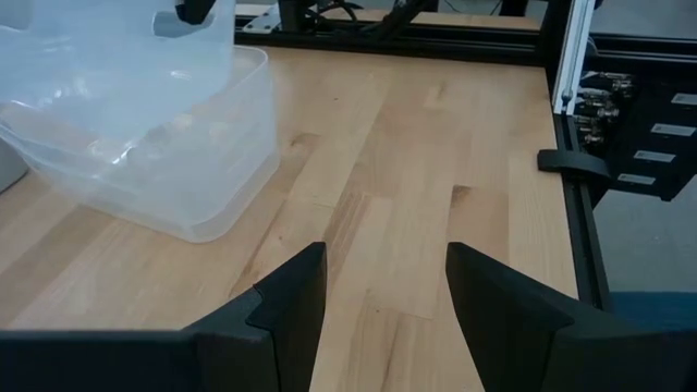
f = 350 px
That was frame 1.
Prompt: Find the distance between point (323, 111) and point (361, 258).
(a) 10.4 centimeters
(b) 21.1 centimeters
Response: (b) 21.1 centimeters

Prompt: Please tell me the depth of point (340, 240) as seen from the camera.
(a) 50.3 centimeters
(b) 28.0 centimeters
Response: (b) 28.0 centimeters

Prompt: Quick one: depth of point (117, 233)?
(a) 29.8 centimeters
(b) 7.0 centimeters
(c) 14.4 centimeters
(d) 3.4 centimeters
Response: (a) 29.8 centimeters

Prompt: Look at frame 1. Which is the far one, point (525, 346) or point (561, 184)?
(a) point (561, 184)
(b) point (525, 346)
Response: (a) point (561, 184)

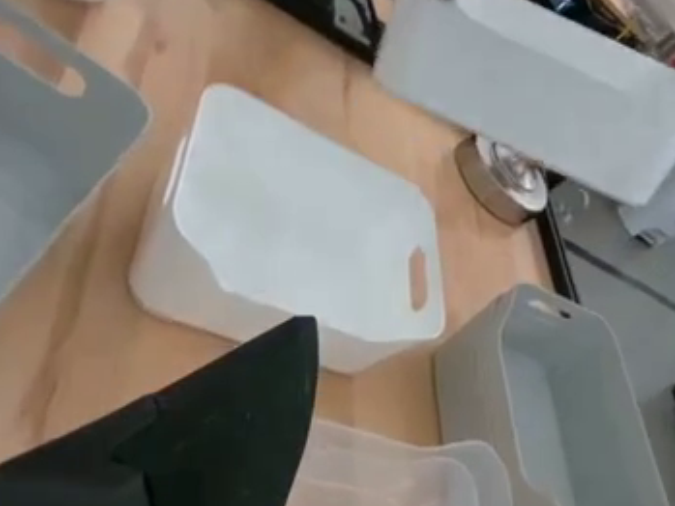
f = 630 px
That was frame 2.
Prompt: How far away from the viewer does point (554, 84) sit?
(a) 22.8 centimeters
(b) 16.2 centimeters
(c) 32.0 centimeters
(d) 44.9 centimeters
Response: (c) 32.0 centimeters

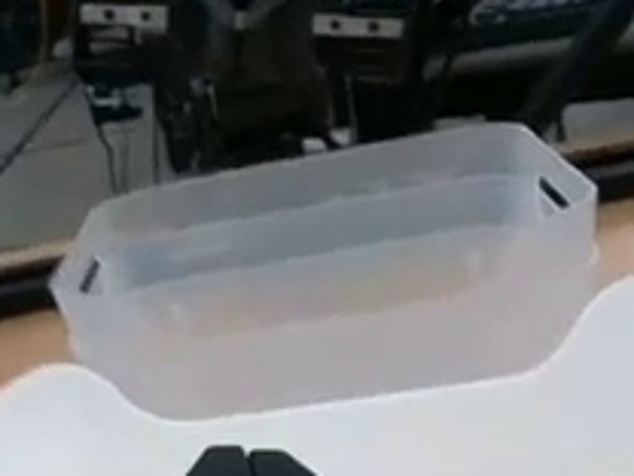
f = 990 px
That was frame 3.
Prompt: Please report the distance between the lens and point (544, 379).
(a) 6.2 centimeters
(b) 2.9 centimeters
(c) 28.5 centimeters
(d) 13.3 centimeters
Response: (c) 28.5 centimeters

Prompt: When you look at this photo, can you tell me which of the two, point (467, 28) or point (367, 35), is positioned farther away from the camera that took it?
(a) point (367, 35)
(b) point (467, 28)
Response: (b) point (467, 28)

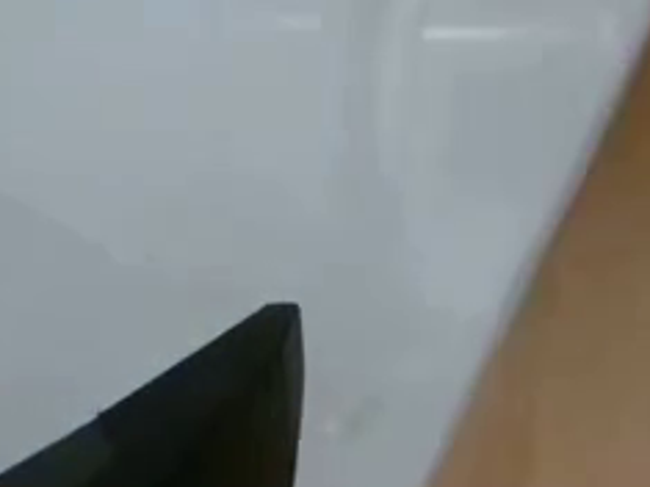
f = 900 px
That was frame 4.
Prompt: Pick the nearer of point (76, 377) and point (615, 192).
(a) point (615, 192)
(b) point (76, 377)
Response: (a) point (615, 192)

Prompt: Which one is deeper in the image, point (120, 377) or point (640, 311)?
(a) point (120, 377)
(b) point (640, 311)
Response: (a) point (120, 377)

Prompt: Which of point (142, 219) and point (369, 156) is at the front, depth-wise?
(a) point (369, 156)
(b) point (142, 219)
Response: (a) point (369, 156)

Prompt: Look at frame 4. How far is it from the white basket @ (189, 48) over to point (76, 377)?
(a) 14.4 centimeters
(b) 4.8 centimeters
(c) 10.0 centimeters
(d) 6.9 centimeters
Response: (c) 10.0 centimeters

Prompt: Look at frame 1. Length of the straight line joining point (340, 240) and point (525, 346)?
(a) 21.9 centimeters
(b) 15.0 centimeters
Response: (a) 21.9 centimeters

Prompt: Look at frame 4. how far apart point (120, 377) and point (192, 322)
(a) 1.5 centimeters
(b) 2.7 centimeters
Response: (b) 2.7 centimeters

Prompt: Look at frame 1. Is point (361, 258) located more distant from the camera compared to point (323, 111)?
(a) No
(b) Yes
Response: (a) No

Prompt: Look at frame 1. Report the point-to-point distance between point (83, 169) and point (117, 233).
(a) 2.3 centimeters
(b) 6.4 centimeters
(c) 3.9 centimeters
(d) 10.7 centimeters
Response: (b) 6.4 centimeters

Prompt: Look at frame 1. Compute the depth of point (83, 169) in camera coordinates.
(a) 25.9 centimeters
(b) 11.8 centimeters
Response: (a) 25.9 centimeters

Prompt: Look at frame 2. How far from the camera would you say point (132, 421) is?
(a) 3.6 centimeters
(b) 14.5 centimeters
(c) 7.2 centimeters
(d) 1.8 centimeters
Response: (c) 7.2 centimeters

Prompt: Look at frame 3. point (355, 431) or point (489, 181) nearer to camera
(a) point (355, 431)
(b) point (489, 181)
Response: (a) point (355, 431)

